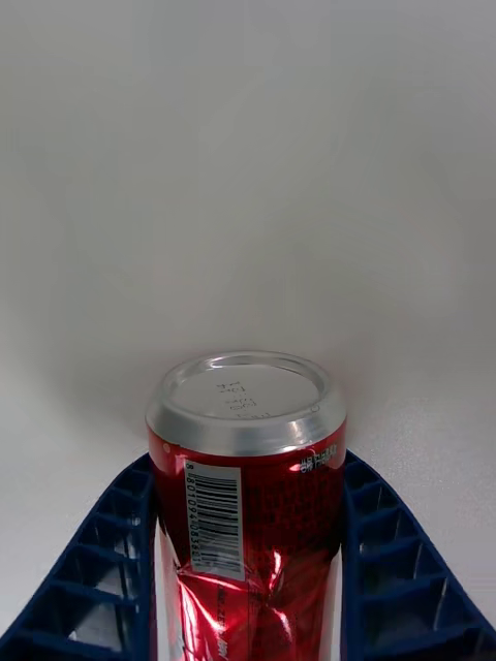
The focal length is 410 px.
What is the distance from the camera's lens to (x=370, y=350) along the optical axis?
12.6 cm

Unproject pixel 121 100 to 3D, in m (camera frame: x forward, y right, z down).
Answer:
(0.114, -0.035, -0.066)

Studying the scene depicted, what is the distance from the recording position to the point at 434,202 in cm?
11.1

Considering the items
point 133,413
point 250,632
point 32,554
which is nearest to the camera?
point 250,632

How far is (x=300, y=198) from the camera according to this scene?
11.5 centimetres

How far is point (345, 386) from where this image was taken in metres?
0.130

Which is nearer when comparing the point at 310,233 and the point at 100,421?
the point at 310,233

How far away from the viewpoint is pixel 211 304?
0.128 metres

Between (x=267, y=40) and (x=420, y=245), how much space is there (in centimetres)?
6.9

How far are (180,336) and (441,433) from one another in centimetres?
9.0

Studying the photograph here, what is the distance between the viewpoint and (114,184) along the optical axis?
0.121m

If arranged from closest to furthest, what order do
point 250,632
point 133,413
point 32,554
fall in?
point 250,632 < point 133,413 < point 32,554

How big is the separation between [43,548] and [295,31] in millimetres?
204

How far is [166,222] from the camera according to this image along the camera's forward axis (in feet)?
0.400

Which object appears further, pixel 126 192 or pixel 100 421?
pixel 100 421

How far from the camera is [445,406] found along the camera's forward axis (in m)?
0.128

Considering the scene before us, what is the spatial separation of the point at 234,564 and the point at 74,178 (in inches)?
4.55

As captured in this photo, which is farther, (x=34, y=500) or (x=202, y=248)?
(x=34, y=500)

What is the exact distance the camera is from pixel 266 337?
129mm

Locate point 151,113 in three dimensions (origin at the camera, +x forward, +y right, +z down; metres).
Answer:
(0.114, -0.026, -0.062)

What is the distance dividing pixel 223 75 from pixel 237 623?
0.461 feet

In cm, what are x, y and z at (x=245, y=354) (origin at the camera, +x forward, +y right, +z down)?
(12.8, 0.1, 0.7)
